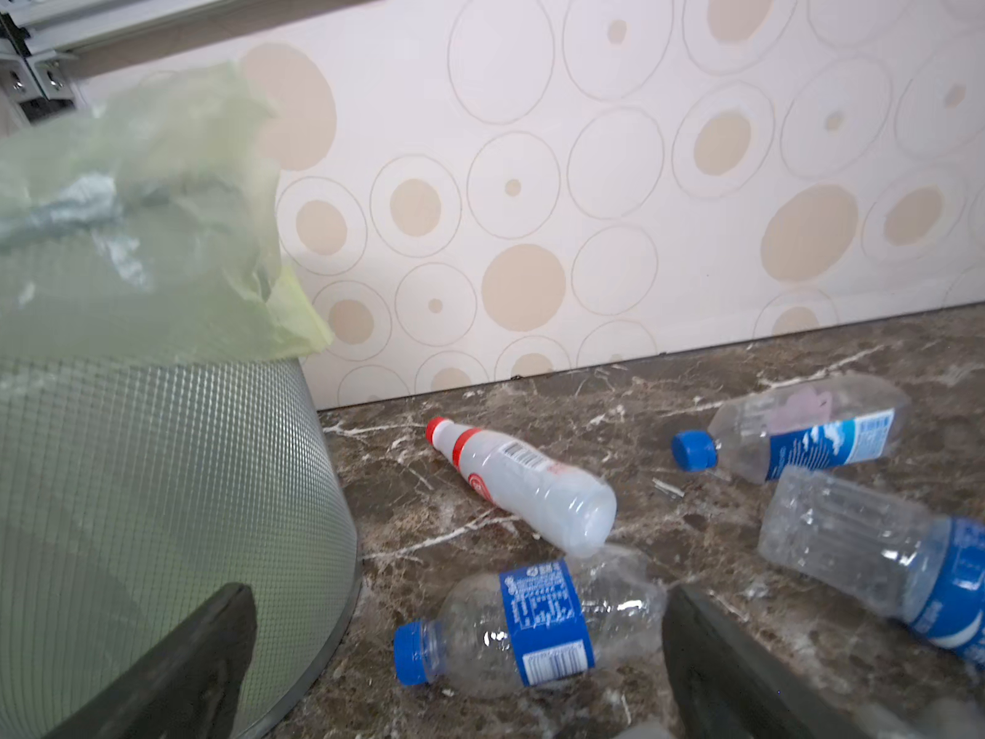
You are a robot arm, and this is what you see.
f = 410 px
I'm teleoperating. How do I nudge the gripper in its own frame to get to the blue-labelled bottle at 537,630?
right: 1.8 in, down: 5.2 in, forward: 3.1 in
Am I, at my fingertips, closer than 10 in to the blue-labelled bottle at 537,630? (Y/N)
Y
